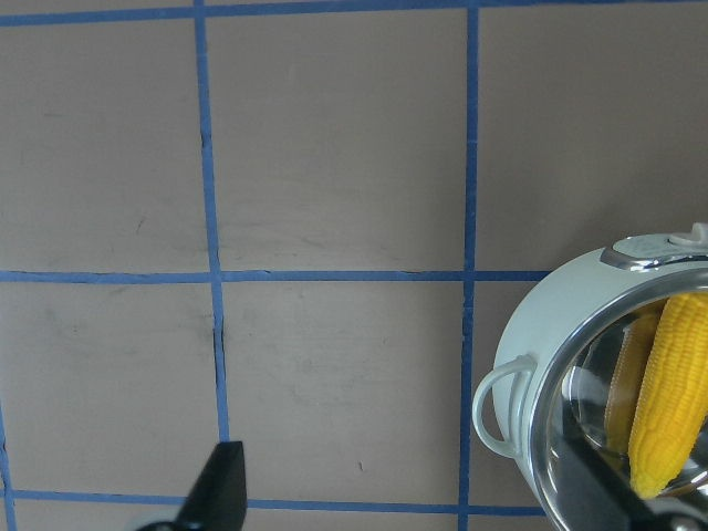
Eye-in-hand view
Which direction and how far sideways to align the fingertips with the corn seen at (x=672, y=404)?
Roughly 227 millimetres to the right for the corn seen at (x=672, y=404).
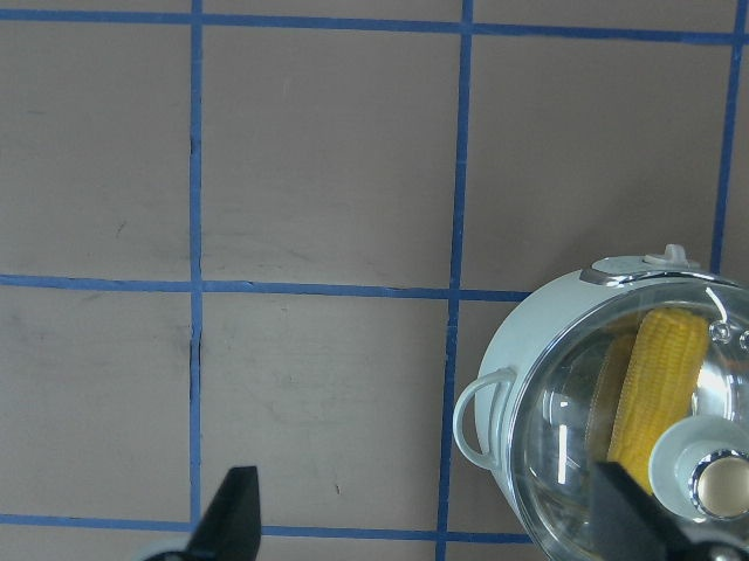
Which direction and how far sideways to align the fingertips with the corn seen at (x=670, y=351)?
Roughly 212 millimetres to the right for the corn seen at (x=670, y=351).
